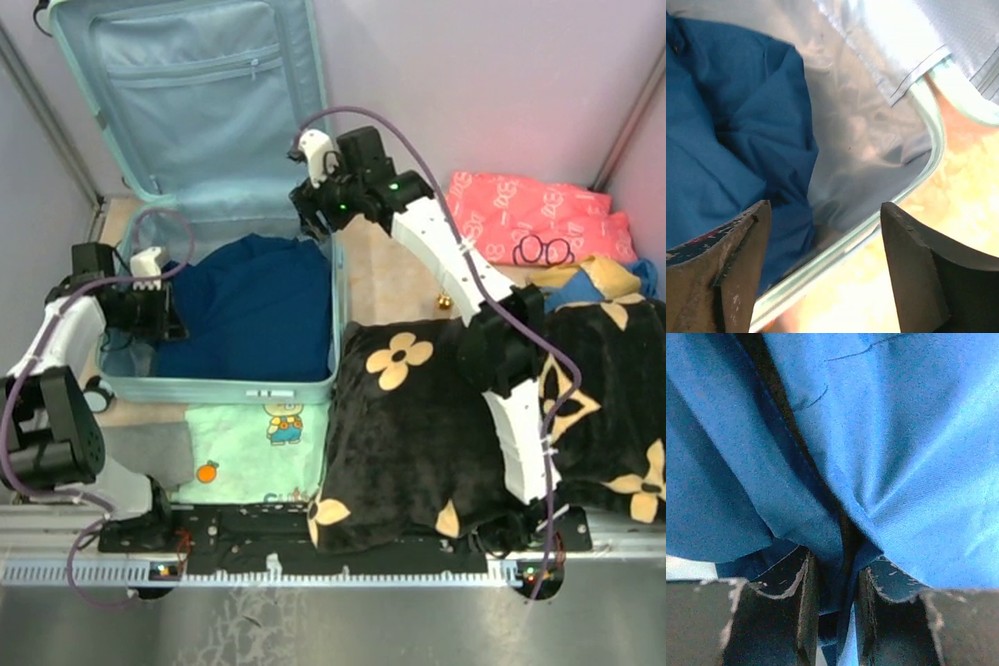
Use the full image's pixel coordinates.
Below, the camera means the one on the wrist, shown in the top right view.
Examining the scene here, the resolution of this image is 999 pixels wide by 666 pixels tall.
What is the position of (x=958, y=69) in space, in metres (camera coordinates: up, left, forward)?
(0.080, -0.104, 0.224)

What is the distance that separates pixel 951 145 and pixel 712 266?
345 millimetres

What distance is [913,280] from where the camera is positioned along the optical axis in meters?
0.092

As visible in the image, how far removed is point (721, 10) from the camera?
1.166 ft

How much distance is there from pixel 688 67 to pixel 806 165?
0.145m

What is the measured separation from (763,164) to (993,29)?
19.6 cm

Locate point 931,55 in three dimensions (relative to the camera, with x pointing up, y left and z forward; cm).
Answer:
(9.1, -8.1, 22.0)

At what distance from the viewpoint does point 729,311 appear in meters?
0.085

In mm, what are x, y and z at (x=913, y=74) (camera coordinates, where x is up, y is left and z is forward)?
(79, -69, 230)

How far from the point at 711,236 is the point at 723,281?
0.020m

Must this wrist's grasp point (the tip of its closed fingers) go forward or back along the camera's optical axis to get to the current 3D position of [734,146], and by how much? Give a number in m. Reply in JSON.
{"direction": "forward", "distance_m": 0.074}

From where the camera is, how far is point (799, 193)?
0.759 ft

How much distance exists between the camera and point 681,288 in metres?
0.057

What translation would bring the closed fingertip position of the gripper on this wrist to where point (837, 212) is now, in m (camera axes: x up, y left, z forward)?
(-0.030, -0.008, 0.154)

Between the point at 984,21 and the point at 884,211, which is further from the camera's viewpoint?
the point at 984,21

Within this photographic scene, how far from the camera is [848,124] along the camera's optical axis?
1.132ft

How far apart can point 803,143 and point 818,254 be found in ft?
0.308

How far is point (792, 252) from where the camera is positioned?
0.777 ft

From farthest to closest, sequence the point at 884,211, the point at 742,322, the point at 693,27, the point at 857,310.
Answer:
the point at 857,310, the point at 693,27, the point at 884,211, the point at 742,322

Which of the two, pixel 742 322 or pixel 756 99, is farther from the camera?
pixel 756 99

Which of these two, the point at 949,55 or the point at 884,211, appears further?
the point at 949,55

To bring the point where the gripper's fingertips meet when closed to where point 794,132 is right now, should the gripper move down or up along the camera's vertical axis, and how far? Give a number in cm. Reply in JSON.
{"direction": "up", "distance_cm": 5.0}

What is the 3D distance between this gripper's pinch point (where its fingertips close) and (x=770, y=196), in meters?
0.088

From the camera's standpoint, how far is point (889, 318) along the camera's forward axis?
330 millimetres

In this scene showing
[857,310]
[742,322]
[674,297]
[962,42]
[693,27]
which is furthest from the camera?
[857,310]

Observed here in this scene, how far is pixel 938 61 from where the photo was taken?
22.3cm

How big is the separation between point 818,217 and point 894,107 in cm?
14.6
